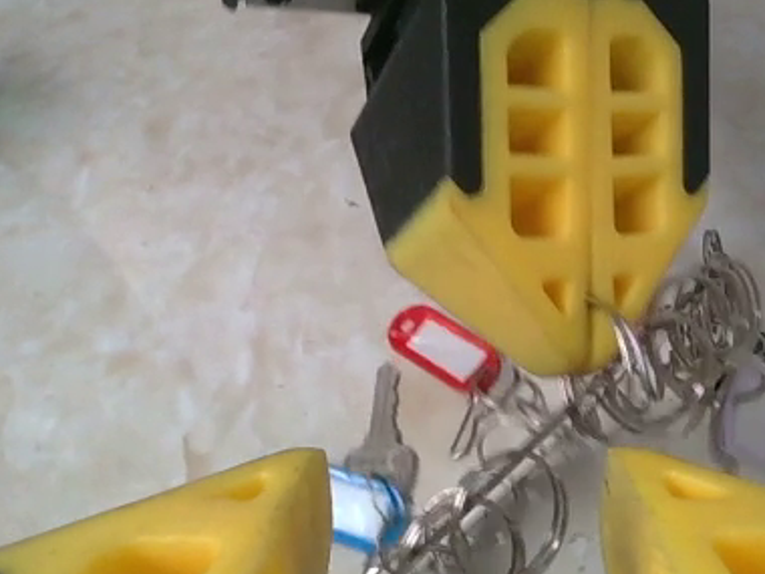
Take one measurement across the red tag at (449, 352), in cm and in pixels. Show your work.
True span ≈ 4.7 cm
Edge pixels: (395, 318), (496, 382)
Span in pixels = √((496 − 395)² + (382 − 318)²) = 120 px
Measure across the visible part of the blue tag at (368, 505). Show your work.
True span ≈ 2.4 cm
Edge pixels: (367, 475), (372, 552)
Span in pixels = √((372 − 367)² + (552 − 475)²) = 77 px
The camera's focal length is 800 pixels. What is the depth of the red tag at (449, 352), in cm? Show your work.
Depth = focal length × true span / span in pixels = 800 × 4.7 / 120 = 31.3 cm
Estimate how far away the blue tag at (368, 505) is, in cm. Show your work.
Depth = focal length × true span / span in pixels = 800 × 2.4 / 77 = 24.9 cm
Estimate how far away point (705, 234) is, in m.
0.31
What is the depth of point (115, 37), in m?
0.49
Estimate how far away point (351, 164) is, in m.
0.38
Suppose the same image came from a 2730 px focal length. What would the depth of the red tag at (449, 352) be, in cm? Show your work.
Depth = focal length × true span / span in pixels = 2730 × 4.7 / 120 = 106.9 cm
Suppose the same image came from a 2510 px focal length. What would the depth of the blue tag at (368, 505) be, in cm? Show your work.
Depth = focal length × true span / span in pixels = 2510 × 2.4 / 77 = 78.2 cm
